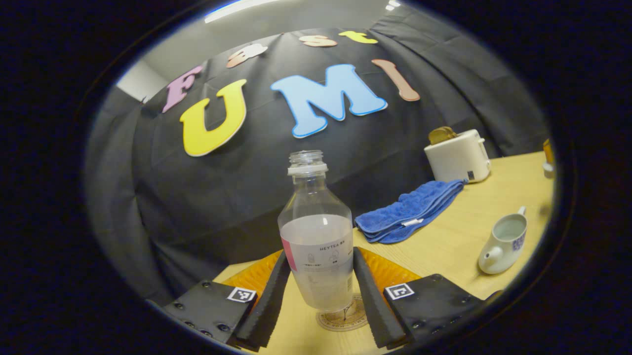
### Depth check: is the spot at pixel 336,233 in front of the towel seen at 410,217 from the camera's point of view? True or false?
True

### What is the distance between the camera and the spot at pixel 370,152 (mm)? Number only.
470

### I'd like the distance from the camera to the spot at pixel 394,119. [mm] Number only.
474

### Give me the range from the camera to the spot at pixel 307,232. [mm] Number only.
96

